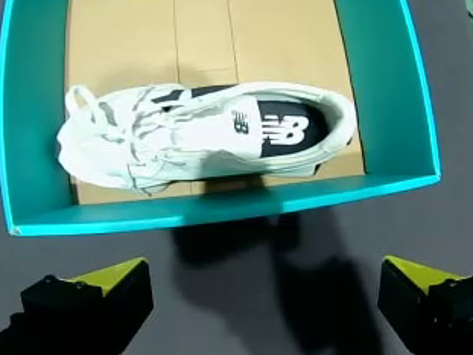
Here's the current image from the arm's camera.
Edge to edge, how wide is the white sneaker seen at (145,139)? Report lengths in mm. 75 mm.
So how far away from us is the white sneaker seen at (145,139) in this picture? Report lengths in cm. 26 cm.
